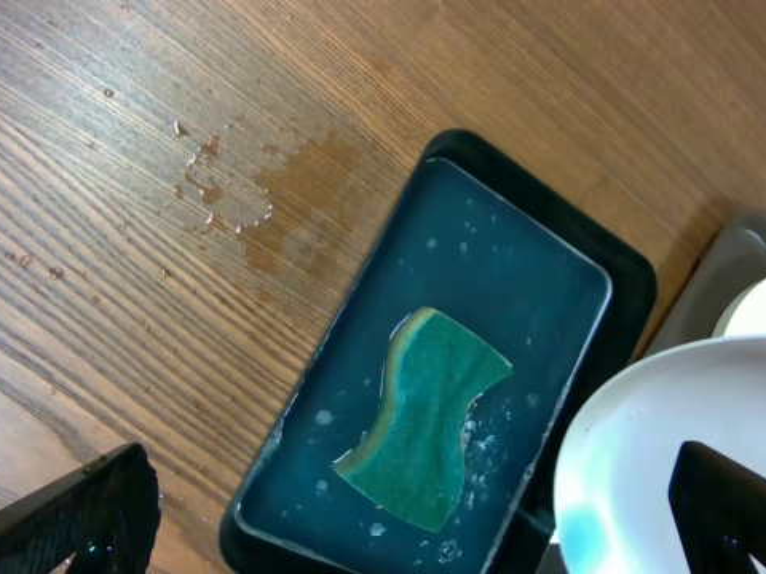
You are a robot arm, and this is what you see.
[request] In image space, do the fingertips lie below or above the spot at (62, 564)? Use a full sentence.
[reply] The fingertips appear above the spot at (62, 564) in the image.
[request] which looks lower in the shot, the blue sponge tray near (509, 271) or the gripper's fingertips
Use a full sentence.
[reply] In the shot, the gripper's fingertips appear lower than the blue sponge tray near (509, 271).
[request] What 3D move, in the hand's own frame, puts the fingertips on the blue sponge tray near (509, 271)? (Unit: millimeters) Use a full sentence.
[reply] Move the gripper 64 mm to the right, 71 mm down and 246 mm forward.
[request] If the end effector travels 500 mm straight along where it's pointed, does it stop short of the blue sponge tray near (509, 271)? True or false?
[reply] false
